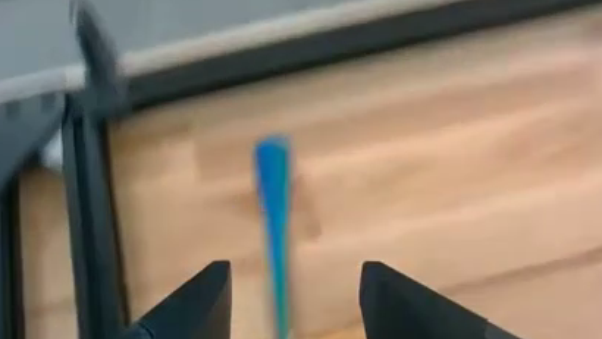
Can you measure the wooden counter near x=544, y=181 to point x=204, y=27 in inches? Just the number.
47

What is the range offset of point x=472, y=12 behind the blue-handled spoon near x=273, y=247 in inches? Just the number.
2

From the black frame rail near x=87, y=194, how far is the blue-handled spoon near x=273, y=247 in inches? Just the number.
4

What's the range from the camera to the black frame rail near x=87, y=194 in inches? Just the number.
9

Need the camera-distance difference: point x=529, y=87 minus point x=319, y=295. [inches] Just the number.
2

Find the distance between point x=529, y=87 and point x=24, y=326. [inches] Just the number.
12

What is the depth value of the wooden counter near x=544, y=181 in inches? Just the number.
10

